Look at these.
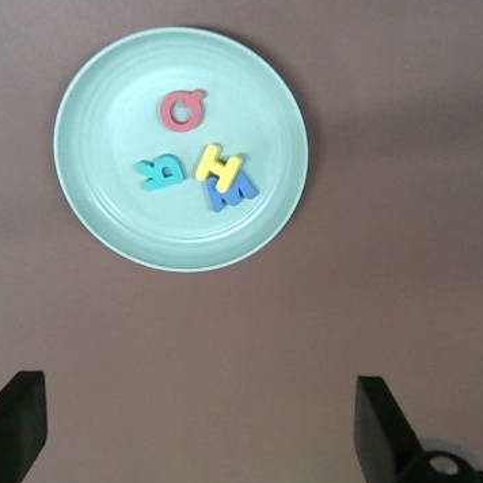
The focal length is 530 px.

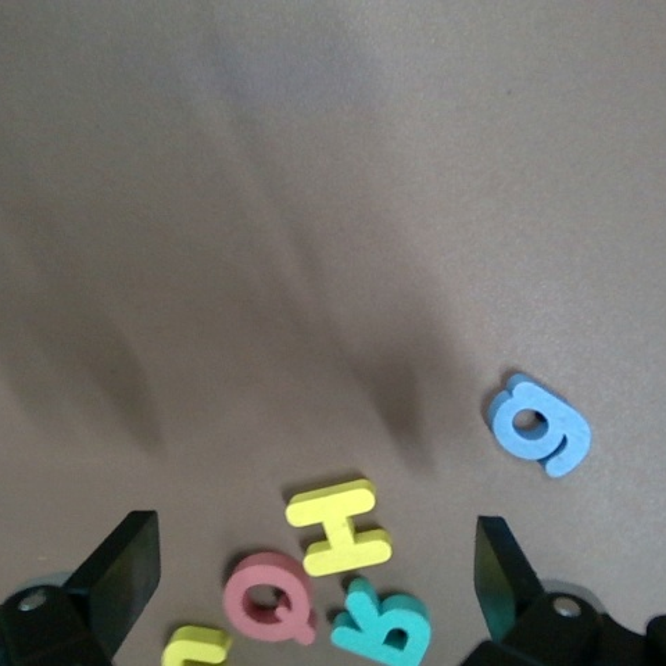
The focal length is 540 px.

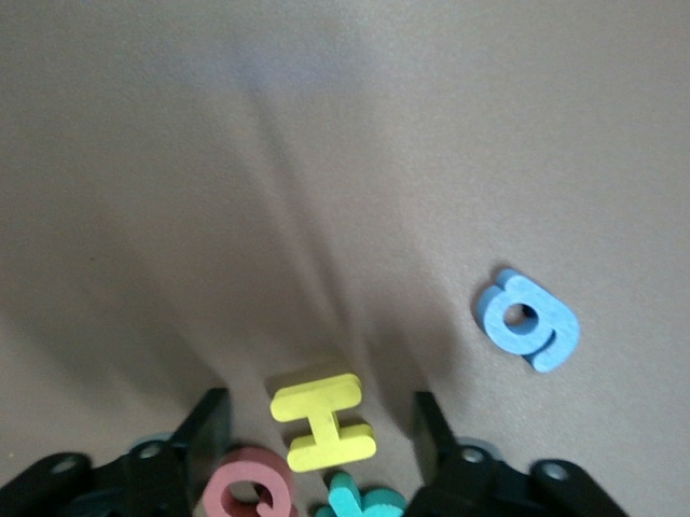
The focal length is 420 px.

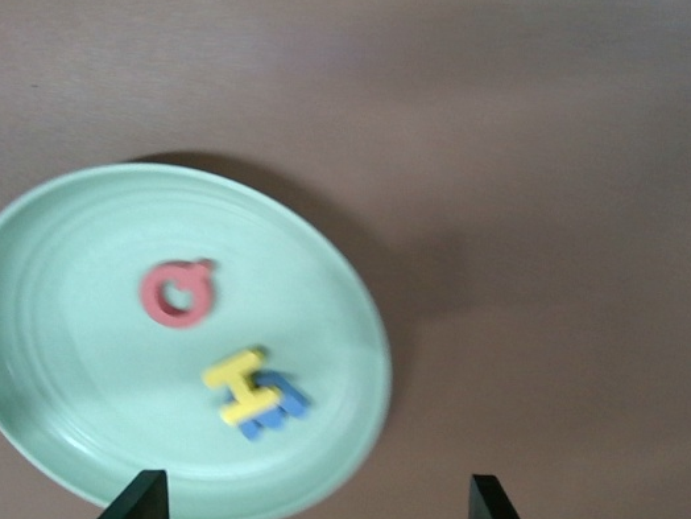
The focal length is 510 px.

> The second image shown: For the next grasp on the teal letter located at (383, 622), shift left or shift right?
right
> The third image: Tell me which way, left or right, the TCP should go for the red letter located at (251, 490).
left
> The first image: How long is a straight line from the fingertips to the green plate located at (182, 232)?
298 mm
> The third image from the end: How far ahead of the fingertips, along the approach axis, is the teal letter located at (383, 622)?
25 mm
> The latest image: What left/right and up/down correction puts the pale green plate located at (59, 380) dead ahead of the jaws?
left 143 mm; up 15 mm
